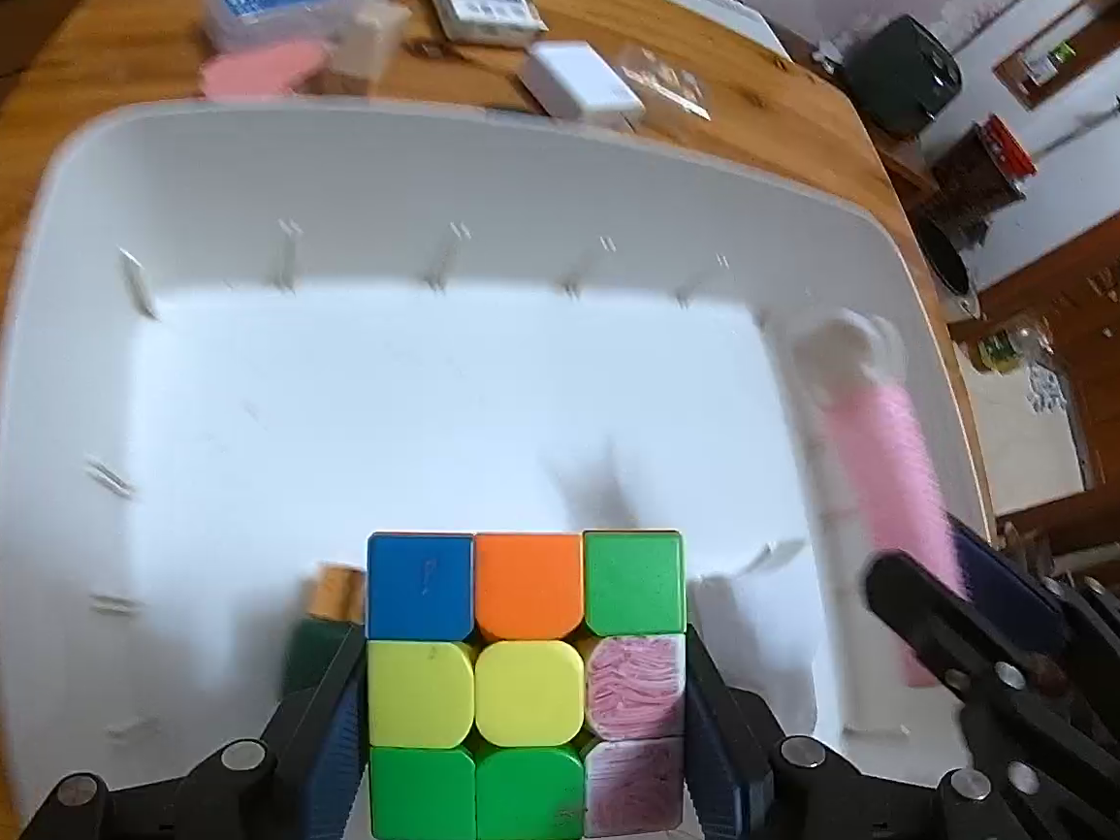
Looking at the puzzle cube, how wide is it?
=> Maybe 1.8 cm.
How far does the camera sit from the puzzle cube?
=> Approximately 9.2 cm.
Please report the distance between the lens and the white bin.
=> It's roughly 10.1 cm from the lens.
